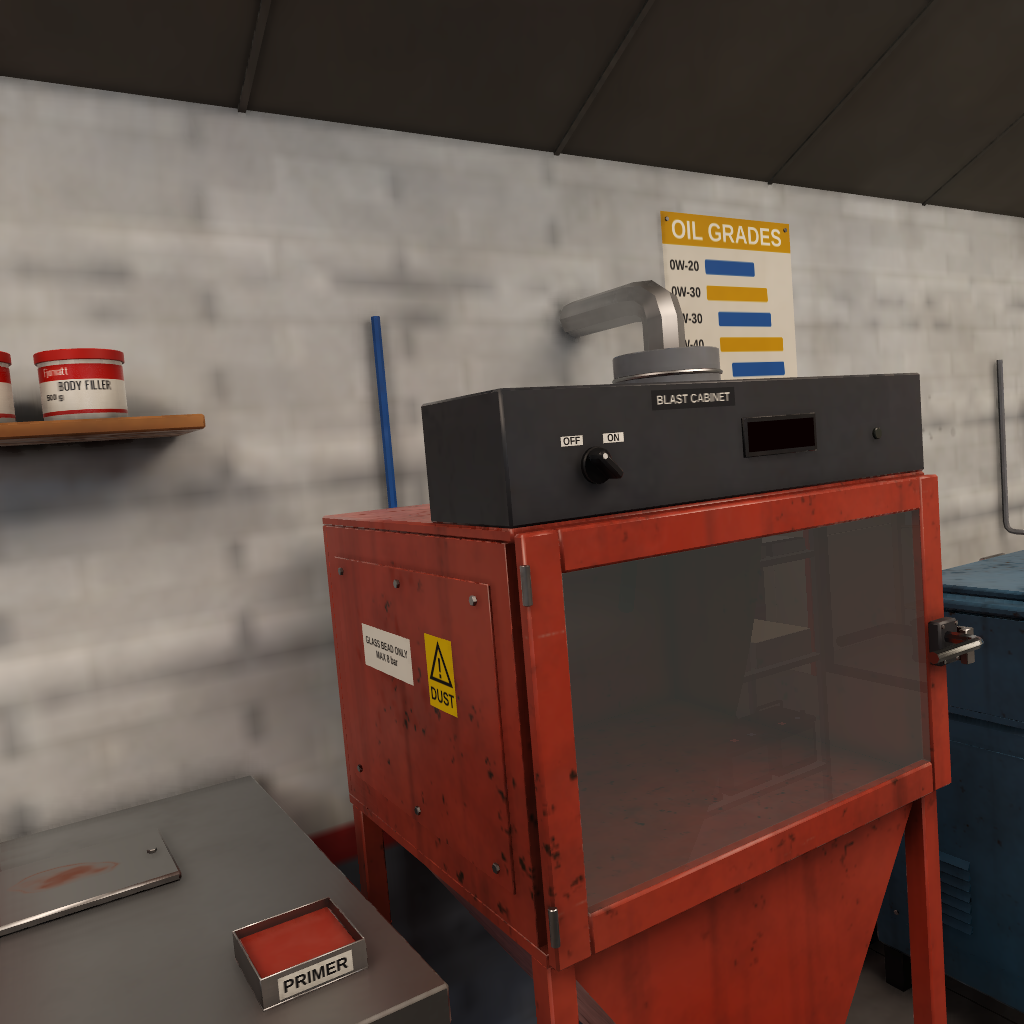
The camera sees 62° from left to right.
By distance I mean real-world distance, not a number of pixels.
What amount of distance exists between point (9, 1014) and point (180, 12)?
120.1 centimetres

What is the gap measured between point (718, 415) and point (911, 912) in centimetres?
84.0

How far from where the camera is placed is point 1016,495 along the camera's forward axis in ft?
8.327

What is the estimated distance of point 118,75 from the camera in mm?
1205

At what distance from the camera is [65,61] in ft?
3.814

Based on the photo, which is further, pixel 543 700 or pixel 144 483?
pixel 144 483

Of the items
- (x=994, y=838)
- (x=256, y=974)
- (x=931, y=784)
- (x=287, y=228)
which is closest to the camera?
(x=256, y=974)

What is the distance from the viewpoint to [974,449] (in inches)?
95.08

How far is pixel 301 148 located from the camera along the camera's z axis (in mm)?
1372

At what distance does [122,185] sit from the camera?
4.048ft

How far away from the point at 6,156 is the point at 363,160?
528 millimetres

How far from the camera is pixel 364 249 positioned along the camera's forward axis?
4.700 feet

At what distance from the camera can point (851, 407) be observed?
1121 millimetres

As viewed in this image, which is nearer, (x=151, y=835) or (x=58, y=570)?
(x=151, y=835)

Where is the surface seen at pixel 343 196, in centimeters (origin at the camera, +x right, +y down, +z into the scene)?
(-28.1, -52.6, 141.1)

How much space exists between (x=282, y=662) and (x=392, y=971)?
0.659 metres

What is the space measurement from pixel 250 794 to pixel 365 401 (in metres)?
0.649

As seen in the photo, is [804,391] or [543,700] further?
[804,391]

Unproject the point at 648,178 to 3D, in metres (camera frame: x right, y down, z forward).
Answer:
(0.283, -0.692, 1.759)

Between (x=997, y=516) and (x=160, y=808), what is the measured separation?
234.3cm

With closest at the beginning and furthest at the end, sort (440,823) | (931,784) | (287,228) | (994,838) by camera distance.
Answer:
1. (440,823)
2. (931,784)
3. (287,228)
4. (994,838)

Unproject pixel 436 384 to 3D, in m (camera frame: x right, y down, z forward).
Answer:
(-0.135, -0.227, 1.509)

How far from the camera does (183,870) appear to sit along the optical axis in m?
1.036
